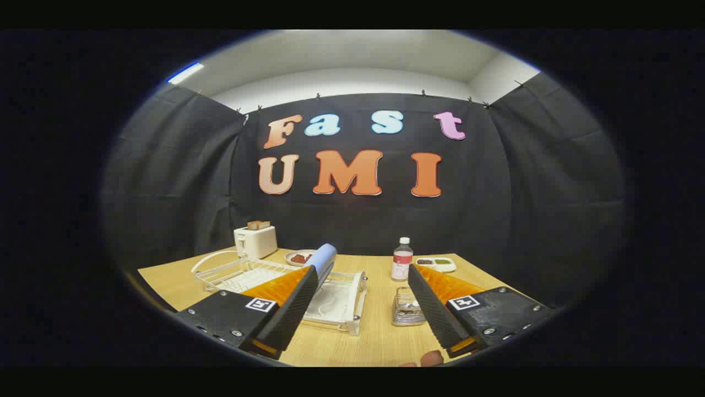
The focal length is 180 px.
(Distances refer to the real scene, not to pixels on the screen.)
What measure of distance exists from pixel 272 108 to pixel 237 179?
24.23 inches

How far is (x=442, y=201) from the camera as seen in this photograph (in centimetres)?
82.9

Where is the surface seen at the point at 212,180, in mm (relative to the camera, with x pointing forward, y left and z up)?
(875, 915, 189)

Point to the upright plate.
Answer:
[325,259]

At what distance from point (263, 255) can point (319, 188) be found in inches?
18.47

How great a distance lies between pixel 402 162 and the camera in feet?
2.82

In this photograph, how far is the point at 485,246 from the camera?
77.8 centimetres

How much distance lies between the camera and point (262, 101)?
1.07 metres

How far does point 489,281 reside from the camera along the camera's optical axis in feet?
1.46

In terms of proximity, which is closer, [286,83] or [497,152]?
[497,152]

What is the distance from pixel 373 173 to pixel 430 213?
0.37m

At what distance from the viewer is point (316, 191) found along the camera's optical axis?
0.92 metres

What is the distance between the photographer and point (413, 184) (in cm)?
85.0

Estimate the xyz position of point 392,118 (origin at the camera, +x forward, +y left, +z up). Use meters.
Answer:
(0.875, -0.200, 0.554)

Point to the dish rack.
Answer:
(352, 308)

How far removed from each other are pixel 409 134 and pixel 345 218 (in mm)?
605

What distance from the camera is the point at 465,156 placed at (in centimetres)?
81.4
